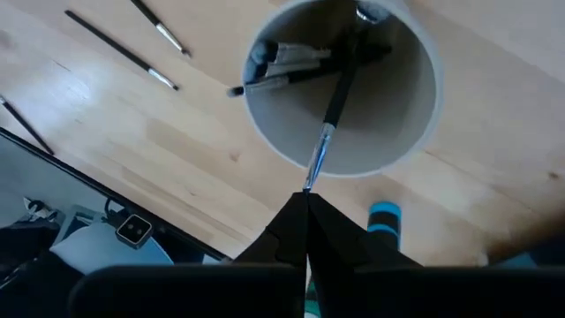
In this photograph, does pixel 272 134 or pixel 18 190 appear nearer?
pixel 272 134

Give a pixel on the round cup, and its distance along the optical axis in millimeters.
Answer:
(415, 123), 134 millimeters

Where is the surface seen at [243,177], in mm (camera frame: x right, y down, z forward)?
(-48, 25, 366)

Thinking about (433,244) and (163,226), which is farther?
(163,226)

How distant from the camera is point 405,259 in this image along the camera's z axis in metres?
0.06

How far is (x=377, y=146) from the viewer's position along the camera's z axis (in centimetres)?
14.6

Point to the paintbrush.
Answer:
(329, 132)

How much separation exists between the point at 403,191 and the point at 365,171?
0.18m

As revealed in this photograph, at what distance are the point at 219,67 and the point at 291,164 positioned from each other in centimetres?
12.8

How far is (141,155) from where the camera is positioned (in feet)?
1.37

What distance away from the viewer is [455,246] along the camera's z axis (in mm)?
314

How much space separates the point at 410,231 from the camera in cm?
32.3

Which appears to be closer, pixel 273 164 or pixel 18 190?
pixel 273 164

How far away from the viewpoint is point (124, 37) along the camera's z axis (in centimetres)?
29.7

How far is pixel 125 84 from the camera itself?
13.33 inches

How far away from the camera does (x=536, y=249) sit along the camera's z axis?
26.3cm

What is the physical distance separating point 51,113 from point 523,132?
22.78 inches

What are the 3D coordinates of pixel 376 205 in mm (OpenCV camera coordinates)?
(104, 52, 312)

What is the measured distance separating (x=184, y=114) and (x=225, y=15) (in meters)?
0.13
